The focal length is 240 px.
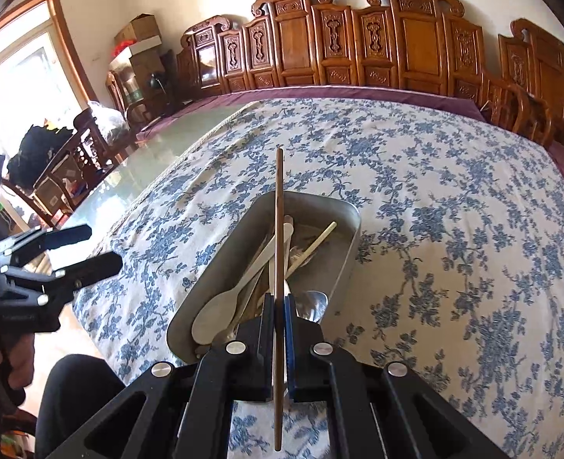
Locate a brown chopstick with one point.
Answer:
[279, 229]

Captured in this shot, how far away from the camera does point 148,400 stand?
46 millimetres

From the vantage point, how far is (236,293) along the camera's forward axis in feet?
0.783

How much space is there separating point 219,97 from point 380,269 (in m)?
1.617

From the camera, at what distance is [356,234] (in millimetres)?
211

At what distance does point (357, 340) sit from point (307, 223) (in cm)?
15.0

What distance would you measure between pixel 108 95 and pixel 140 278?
82.55 inches

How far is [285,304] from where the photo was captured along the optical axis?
0.113m

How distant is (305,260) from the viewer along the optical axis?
0.805 feet

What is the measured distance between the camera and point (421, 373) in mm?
157

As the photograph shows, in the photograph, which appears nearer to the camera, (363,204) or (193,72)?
(363,204)

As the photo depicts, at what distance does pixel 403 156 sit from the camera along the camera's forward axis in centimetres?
36.7

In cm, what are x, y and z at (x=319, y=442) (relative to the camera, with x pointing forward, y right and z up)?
(13.7, 3.2, -17.5)

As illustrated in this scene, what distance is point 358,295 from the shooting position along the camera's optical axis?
0.739 feet

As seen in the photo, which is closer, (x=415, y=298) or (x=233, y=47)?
(x=415, y=298)

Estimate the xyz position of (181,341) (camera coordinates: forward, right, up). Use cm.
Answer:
(19.1, -9.4, -10.4)

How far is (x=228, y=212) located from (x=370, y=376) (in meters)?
0.318

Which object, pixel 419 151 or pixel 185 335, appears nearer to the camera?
pixel 185 335
